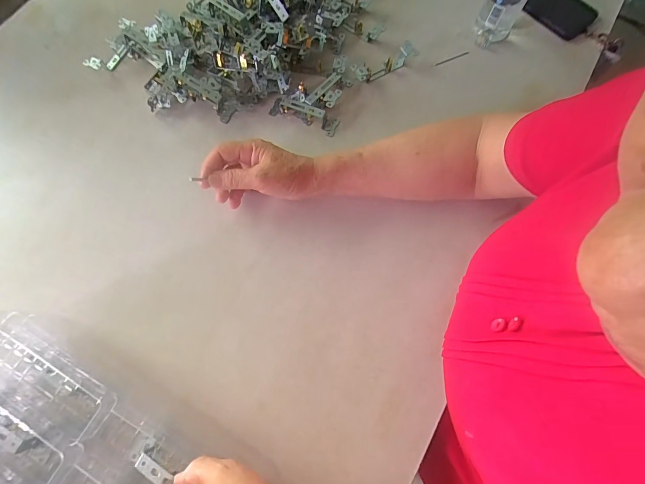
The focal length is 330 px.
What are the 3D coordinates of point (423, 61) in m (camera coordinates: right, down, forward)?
(0.159, -0.285, 0.518)

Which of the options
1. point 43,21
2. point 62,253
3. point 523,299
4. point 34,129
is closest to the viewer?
point 523,299

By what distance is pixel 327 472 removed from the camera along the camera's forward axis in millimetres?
363

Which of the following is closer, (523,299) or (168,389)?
(523,299)

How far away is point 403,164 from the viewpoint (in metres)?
0.40

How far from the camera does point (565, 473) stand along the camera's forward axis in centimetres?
18.8

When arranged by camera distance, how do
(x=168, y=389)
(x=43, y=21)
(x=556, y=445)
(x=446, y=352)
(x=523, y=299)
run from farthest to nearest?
(x=43, y=21) → (x=168, y=389) → (x=446, y=352) → (x=523, y=299) → (x=556, y=445)

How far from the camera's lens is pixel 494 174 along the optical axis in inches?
15.17

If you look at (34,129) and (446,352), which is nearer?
(446,352)

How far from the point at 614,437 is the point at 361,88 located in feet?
1.58

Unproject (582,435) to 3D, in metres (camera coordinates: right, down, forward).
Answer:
(0.149, 0.111, 0.189)

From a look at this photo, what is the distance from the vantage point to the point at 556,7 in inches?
20.34

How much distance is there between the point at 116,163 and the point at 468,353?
51.8cm

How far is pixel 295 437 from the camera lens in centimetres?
37.2

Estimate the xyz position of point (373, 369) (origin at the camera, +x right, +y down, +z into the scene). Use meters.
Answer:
(0.061, 0.153, 0.394)

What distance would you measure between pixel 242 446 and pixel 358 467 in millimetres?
130

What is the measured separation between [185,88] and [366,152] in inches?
11.35

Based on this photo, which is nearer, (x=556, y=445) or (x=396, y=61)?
(x=556, y=445)

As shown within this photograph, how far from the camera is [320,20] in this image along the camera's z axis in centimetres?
48.6

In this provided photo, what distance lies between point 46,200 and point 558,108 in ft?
2.10

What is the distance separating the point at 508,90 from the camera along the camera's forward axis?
52.1cm

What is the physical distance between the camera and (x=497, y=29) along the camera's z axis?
0.52m

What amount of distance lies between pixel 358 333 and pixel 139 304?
10.95 inches
